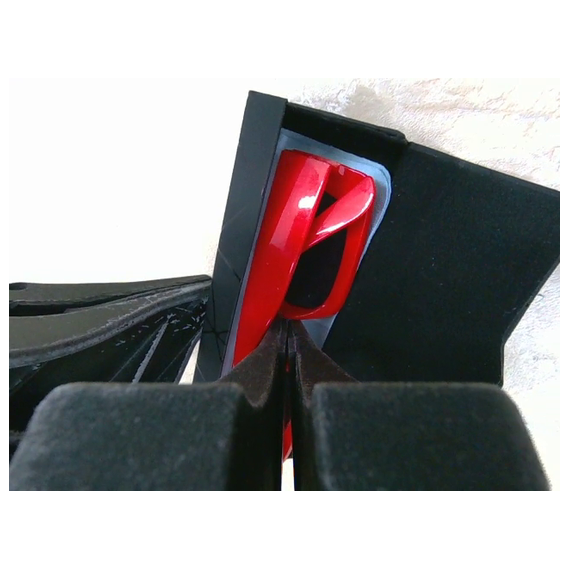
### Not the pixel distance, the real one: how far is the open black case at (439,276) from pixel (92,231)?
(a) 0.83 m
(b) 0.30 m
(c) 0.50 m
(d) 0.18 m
d

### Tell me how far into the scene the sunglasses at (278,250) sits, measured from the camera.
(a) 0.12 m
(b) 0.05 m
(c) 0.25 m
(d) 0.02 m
a

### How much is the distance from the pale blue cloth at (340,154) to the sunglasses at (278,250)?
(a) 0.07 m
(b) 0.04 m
b

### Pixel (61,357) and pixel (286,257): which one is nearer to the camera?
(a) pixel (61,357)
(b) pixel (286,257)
a

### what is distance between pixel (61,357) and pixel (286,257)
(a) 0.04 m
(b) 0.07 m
b

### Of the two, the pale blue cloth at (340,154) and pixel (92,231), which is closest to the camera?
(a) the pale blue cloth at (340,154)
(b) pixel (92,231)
a

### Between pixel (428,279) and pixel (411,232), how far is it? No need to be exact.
0.02 m

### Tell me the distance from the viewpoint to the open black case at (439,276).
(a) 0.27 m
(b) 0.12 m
b

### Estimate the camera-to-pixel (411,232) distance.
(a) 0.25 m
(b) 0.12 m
b

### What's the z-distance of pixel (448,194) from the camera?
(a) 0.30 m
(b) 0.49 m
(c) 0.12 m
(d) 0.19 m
c

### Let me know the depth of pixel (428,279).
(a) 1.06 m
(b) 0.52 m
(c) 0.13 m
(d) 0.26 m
c

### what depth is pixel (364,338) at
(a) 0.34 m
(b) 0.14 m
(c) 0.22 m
b

